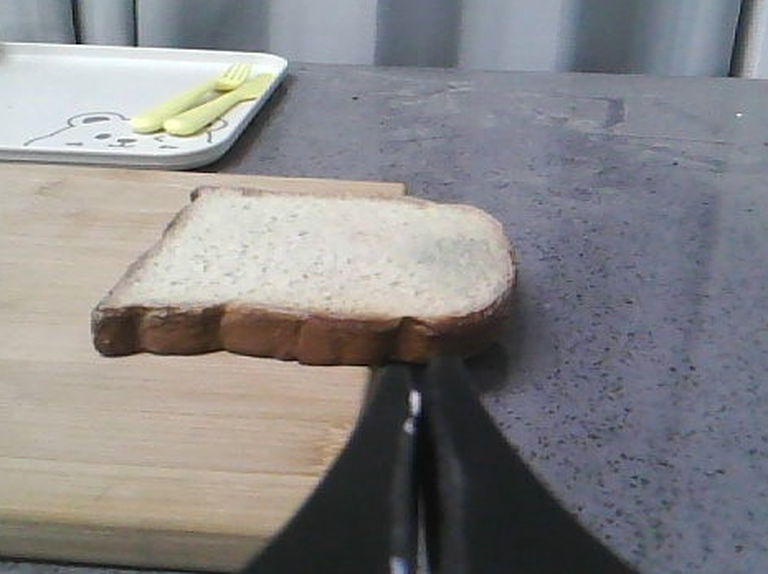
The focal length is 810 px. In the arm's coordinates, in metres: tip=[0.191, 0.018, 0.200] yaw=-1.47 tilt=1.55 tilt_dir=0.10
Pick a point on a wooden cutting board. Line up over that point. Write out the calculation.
Wooden cutting board: at (38, 447)
Where the gripper would land: below the picture
Offset right in the picture ≈ -0.108 m
Offset up in the picture ≈ 0.088 m
Picture right, in the arm's axes = (cos(yaw), sin(yaw)) = (cos(-1.47), sin(-1.47)) = (0.101, -0.995)
Picture up, in the arm's axes = (-sin(yaw), cos(yaw)) = (0.995, 0.101)
Move = offset right × picture right + offset up × picture up = -0.108 × (0.101, -0.995) + 0.088 × (0.995, 0.101) = (0.077, 0.116) m
New position = tip + move = (0.191, 0.018) + (0.077, 0.116) = (0.268, 0.134) m
Distance to move = √(0.077² + 0.116²) = 0.139 m
Lined up already (within 0.02 m)? 0.139 ≥ 0.02, so no
